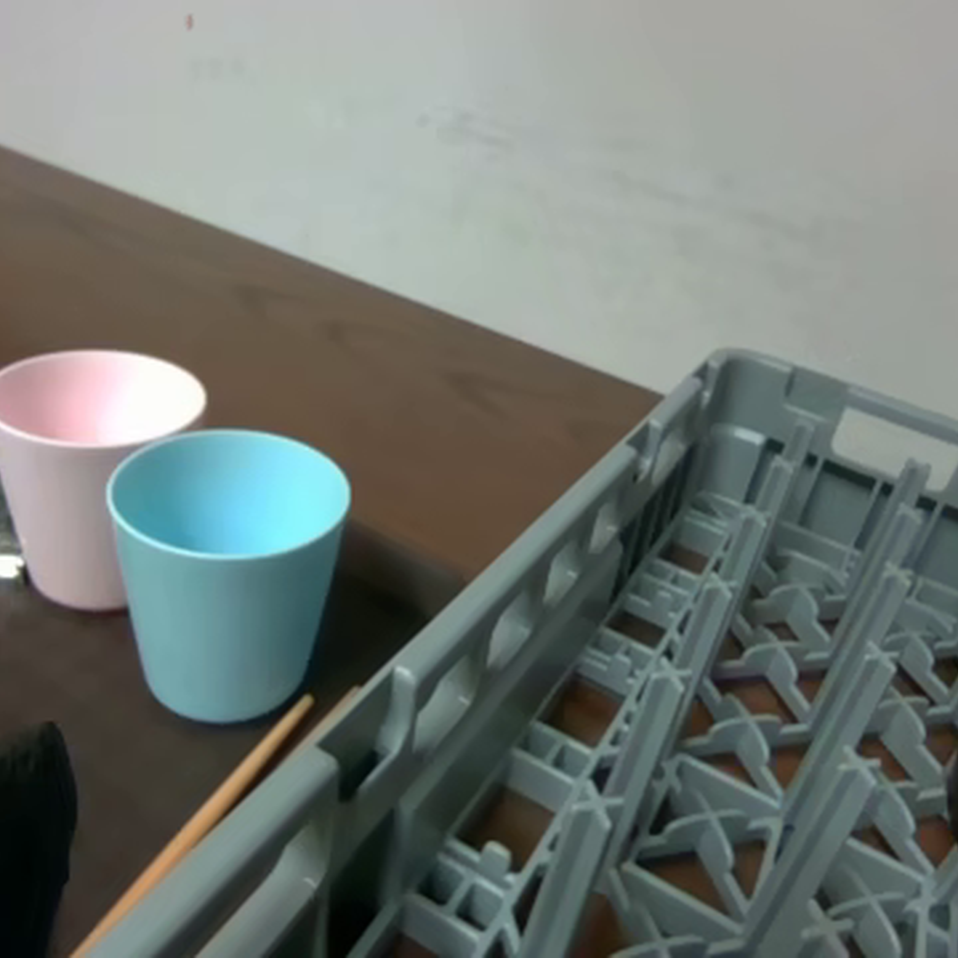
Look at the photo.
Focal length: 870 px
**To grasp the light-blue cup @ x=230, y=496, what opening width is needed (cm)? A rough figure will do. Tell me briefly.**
The real width of the light-blue cup @ x=230, y=496 is roughly 6 cm.

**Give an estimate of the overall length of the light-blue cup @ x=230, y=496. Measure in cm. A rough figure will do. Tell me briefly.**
In real life, the light-blue cup @ x=230, y=496 is about 10 cm long.

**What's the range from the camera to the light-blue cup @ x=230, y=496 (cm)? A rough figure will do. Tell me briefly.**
The estimated depth of the light-blue cup @ x=230, y=496 from the camera is 32 cm.

